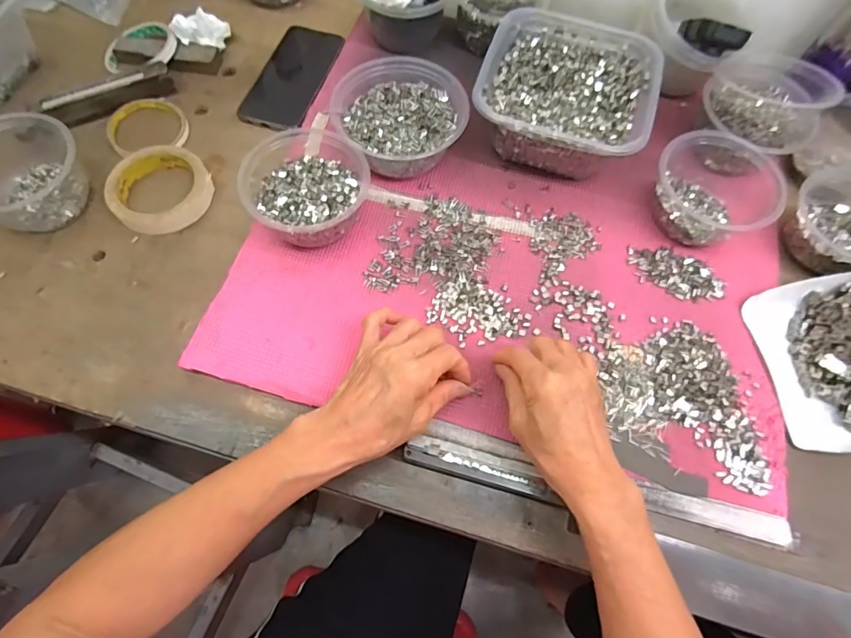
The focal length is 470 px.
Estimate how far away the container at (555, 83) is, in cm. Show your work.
Edge pixels: (477, 74), (654, 119)
True span ≈ 19.7 cm
Apparent span = sqrt((654 - 477)^2 + (119 - 74)^2) = 183 px
Distance = focal length * true span / apparent span = 470 * 19.7 / 183 = 50.6 cm
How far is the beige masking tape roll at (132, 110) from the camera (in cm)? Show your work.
Edge pixels: (106, 133), (187, 119)
True span ≈ 9.3 cm
Apparent span = sqrt((187 - 106)^2 + (133 - 119)^2) = 82 px
Distance = focal length * true span / apparent span = 470 * 9.3 / 82 = 53.3 cm
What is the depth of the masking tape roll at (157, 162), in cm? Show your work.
Edge pixels: (103, 190), (214, 190)
True span ≈ 11.4 cm
Apparent span = 214 - 103 = 111 px
Distance = focal length * true span / apparent span = 470 * 11.4 / 111 = 48.3 cm
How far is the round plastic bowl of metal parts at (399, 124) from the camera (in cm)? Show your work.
Edge pixels: (328, 115), (469, 115)
True span ≈ 14.8 cm
Apparent span = 469 - 328 = 141 px
Distance = focal length * true span / apparent span = 470 * 14.8 / 141 = 49.3 cm
